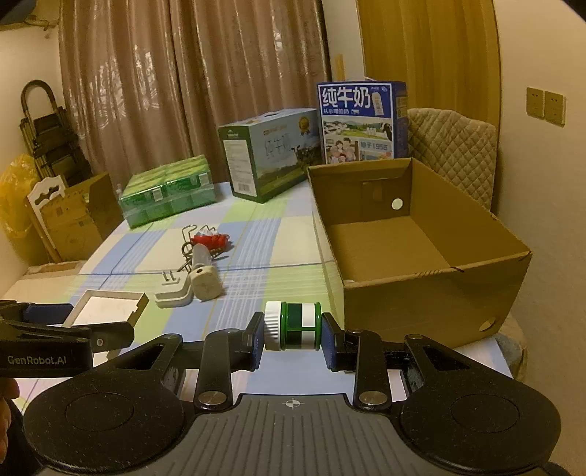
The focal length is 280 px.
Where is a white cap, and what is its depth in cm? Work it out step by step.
Position in the image: (273, 306)
Endpoints: (272, 350), (273, 300)
Apparent size = sqrt((273 - 272)^2 + (350 - 300)^2) = 50 px
Actual size ≈ 2.5 cm
Depth = focal length * actual size / apparent size = 280 * 2.5 / 50 = 14.0 cm
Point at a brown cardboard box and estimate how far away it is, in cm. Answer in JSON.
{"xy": [80, 219], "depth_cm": 104.7}
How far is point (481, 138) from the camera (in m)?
0.657
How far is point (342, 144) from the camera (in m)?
0.701
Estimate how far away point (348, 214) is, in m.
0.536
